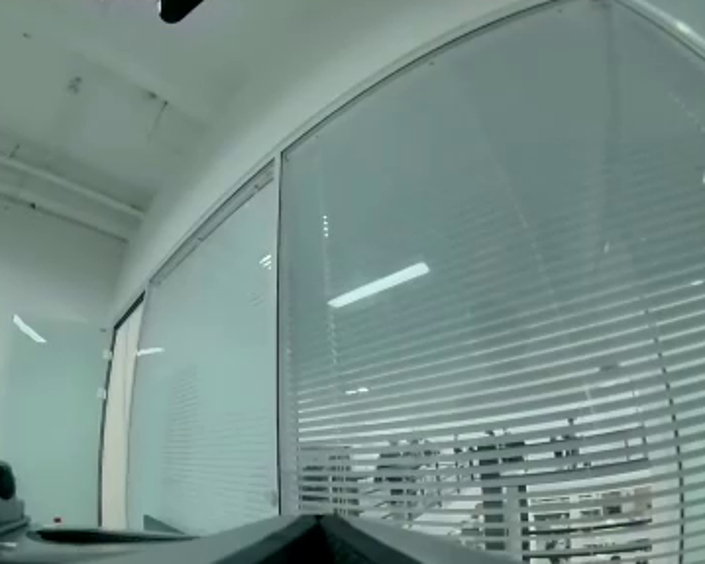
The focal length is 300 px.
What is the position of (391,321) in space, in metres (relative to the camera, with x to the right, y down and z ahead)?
(0.079, 0.076, 0.588)

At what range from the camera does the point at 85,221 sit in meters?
2.099

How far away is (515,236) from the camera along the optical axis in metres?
0.516

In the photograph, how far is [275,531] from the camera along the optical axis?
7.2 centimetres

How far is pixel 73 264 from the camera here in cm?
196.4

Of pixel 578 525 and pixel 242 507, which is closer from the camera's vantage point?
pixel 578 525

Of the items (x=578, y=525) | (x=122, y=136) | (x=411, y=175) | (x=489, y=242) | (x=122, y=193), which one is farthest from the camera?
(x=122, y=193)

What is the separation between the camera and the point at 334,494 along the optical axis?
1.600 ft

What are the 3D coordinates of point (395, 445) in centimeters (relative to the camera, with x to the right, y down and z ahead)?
(8.3, 28.6, 47.5)

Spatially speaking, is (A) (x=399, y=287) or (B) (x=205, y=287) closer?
(A) (x=399, y=287)

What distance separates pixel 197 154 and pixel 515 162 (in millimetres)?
1964

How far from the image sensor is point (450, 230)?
0.596m

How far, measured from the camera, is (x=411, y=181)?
706 millimetres

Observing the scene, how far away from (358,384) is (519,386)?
0.982 ft

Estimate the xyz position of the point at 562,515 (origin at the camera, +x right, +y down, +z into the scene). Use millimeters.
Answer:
(314, 305, 292)

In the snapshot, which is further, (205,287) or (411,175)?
(205,287)

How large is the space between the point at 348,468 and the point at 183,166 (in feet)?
7.511

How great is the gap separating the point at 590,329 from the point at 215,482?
97.4cm

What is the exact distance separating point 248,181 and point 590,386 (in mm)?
1259

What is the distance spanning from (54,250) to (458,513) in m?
3.128

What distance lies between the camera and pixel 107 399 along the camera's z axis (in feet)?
5.600

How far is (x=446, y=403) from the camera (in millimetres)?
462

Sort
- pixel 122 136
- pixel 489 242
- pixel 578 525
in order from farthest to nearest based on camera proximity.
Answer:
pixel 122 136
pixel 489 242
pixel 578 525
